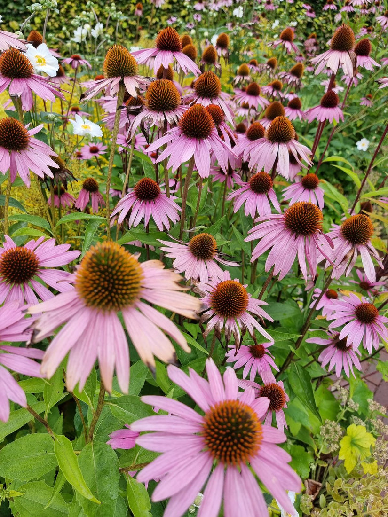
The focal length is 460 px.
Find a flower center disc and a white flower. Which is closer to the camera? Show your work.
Flower center disc: pixel (232, 432), depth ~ 24.0 cm
White flower: pixel (42, 59), depth ~ 53.3 cm
Comparison: 24.0 < 53.3
Closer to the camera: flower center disc
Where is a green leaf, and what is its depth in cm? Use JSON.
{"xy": [71, 466], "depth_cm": 27.4}
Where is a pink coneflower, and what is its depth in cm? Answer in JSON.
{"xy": [101, 319], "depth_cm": 24.1}
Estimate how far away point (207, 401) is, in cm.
25.6
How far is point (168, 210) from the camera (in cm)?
45.4
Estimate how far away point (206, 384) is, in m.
0.262
